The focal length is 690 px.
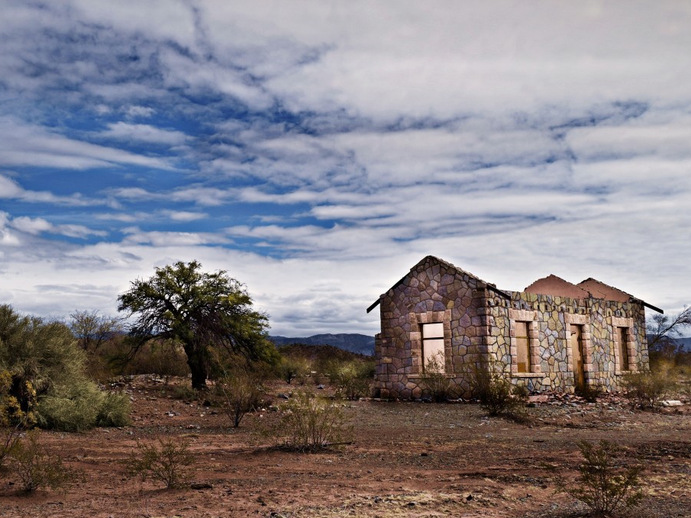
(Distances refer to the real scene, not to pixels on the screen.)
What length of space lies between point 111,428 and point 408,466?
26.1 ft

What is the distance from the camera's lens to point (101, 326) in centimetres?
3345

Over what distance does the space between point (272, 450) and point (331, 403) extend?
9239mm

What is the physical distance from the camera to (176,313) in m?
23.7

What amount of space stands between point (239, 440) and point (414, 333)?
11.5m

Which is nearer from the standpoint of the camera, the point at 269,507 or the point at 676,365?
the point at 269,507

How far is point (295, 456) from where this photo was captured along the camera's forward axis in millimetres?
11006

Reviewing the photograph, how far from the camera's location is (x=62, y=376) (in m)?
14.9

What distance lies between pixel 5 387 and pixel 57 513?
7719 millimetres

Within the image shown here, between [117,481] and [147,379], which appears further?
[147,379]

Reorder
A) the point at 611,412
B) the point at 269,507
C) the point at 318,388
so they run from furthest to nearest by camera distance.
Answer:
the point at 318,388
the point at 611,412
the point at 269,507

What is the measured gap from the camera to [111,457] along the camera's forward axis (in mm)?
10827

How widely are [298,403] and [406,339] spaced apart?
39.9 ft

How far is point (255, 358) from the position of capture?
983 inches

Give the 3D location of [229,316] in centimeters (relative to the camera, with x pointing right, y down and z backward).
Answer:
(-416, 209, -2438)

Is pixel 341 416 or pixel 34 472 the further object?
pixel 341 416

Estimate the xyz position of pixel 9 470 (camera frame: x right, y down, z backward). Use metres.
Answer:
(-4.56, 2.87, -9.01)

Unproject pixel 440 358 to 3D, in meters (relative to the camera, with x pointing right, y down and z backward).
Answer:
(3.16, 3.34, -23.36)

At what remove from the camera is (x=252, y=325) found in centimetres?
2489

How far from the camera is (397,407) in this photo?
20.7 metres

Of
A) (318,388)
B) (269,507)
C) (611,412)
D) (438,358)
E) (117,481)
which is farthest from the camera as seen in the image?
(318,388)

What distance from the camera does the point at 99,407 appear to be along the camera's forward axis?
15107mm

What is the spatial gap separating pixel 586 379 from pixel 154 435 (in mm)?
17264
